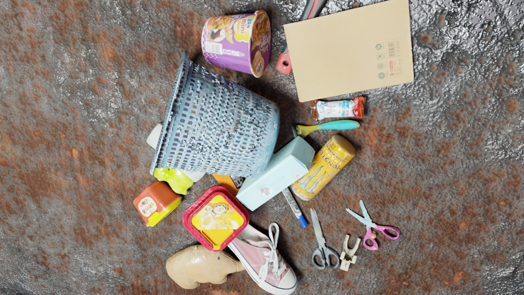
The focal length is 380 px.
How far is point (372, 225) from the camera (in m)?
0.82
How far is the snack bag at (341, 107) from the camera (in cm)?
71.5
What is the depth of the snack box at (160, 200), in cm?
89.5
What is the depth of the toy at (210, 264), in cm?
95.5
